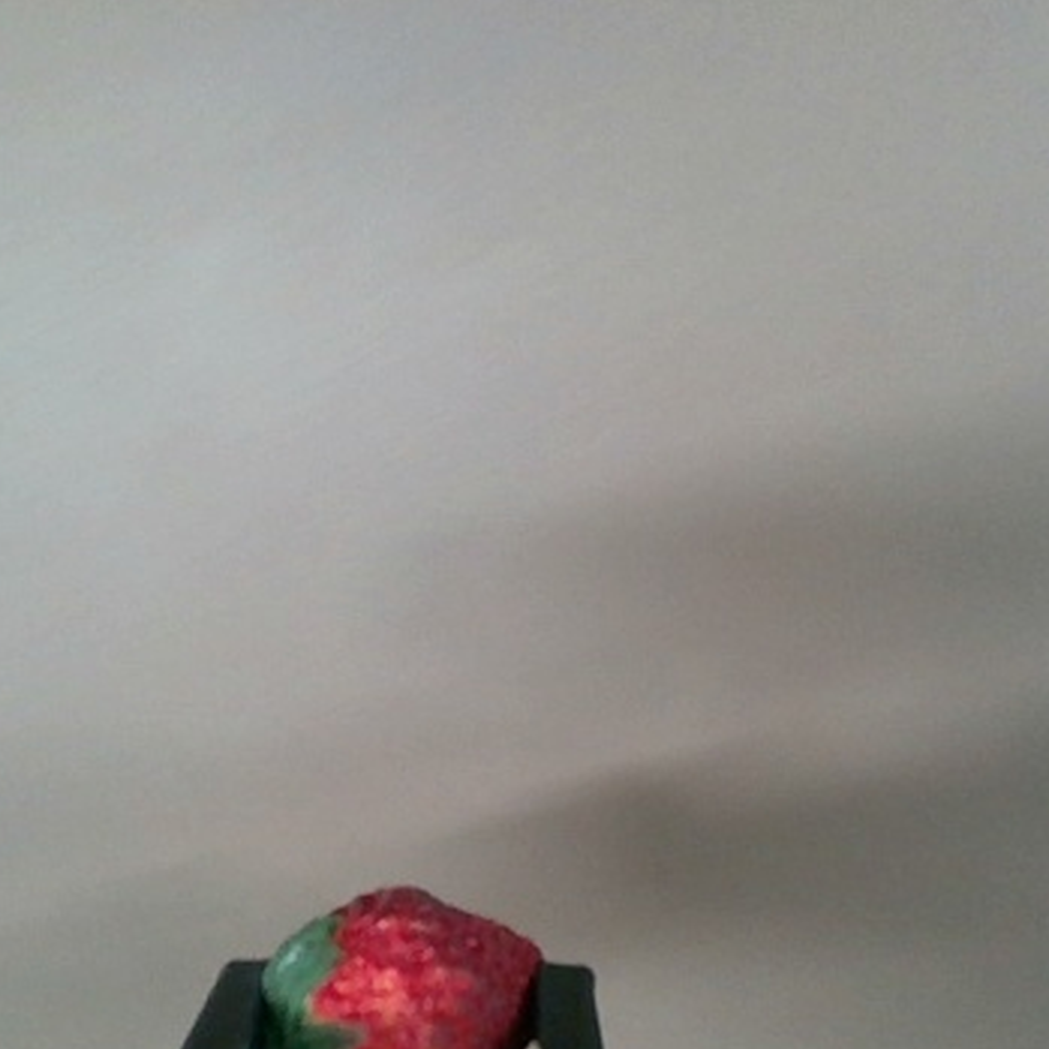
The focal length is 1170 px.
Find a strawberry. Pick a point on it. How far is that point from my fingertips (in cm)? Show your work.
Where the fingertips would meet: at (411, 1032), depth ≈ 16.4 cm
Strawberry: at (398, 993), depth ≈ 13.8 cm
Forward = object depth - fingertip depth = 13.8 - 16.4 = -2.6 cm
Right of the fingertips ≈ 0.0 cm
Down from the fingertips ≈ -1.4 cm
Distance = √(forward² + right² + down²) = √((-2.6)² + 0.0² + (-1.4)²) = 3.0 cm
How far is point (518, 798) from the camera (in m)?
0.24
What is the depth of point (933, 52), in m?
0.21
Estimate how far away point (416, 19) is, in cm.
21.5
